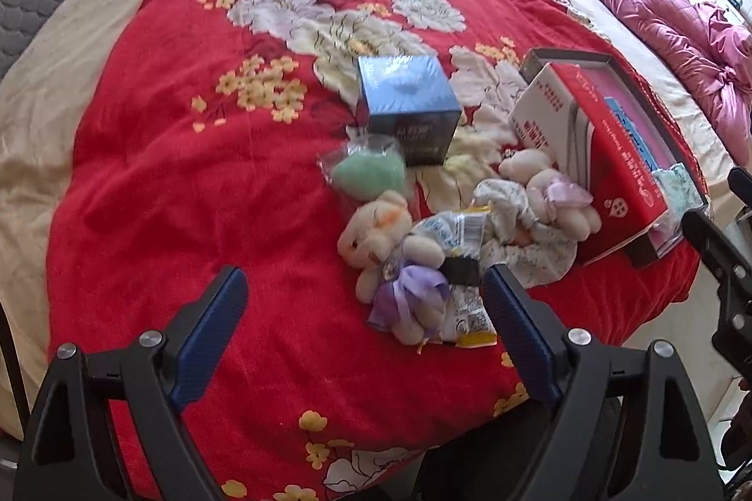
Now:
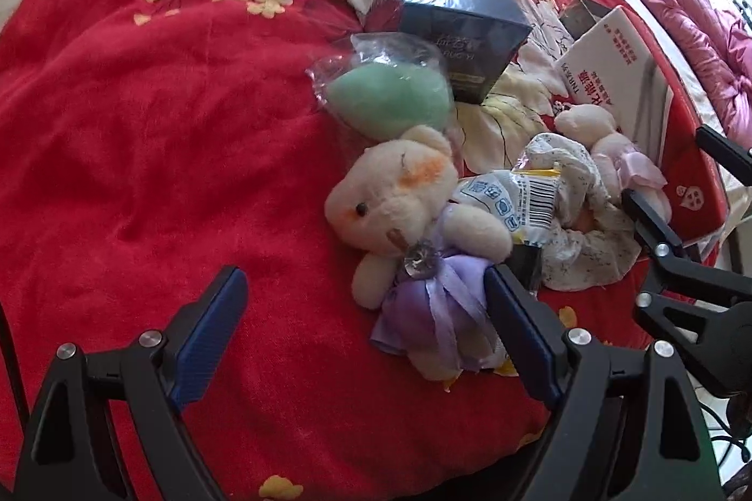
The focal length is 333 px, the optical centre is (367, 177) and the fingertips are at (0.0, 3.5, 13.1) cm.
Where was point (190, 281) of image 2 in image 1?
[257, 294]
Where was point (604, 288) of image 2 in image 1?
[546, 286]
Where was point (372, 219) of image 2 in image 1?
[360, 248]
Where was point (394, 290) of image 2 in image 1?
[378, 290]
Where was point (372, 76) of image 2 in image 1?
[356, 163]
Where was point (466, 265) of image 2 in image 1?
[415, 270]
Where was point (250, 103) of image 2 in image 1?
[284, 185]
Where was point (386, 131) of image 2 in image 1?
[368, 196]
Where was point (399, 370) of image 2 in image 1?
[386, 340]
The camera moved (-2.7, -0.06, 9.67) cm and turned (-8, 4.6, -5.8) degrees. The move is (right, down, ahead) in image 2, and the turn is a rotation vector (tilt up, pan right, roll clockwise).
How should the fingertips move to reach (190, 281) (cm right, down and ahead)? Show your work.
Same point in image 1: (257, 294)
Lens distortion: large, but it has little effect on this depth
With the camera's turn undone = (257, 294) rotated by (8, -4.6, 5.8) degrees = (222, 234)
Shift in y = 234 - 281 = -47 px
Pixels from centre = 234 - 177 = 57 px
Depth = (focal length * move down - pixels from centre * move ahead) / shift = (333 * (-0.06) - 57 * 9.67) / (-47) = (-19.98 - 551.19) / (-47) = -571.17 / (-47) = 12.2 cm
Right of the camera ≈ -7.6 cm
Down from the camera ≈ 4.4 cm
From the fingertips = (right, down, depth) - fingertips = (-7.6, 4.4, 12.2) - (0.0, 3.5, 13.1) = (-7.6, 0.9, -0.9) cm
Is that point where the fingertips would close? no
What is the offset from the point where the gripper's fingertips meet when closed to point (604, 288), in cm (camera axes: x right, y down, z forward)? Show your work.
Same point in image 1: (546, 286)
Lens distortion: too large to triangulate
Depth by eye ≈ 16.7 cm
Right of the camera ≈ 15.3 cm
Down from the camera ≈ 7.2 cm
From the fingertips = (right, down, depth) - fingertips = (15.3, 7.2, 16.7) - (0.0, 3.5, 13.1) = (15.3, 3.7, 3.6) cm
Is that point where the fingertips would close? no
